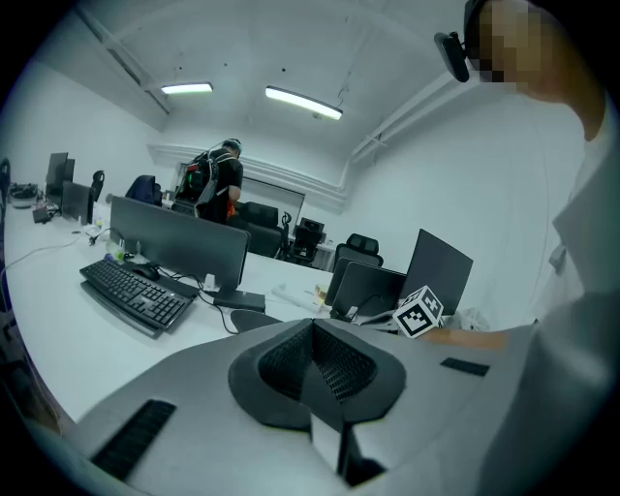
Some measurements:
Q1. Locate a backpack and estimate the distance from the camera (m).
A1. (x=197, y=178), 0.97 m

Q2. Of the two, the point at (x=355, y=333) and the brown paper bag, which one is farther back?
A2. Not visible.

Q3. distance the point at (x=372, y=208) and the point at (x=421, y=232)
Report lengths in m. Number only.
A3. 2.12

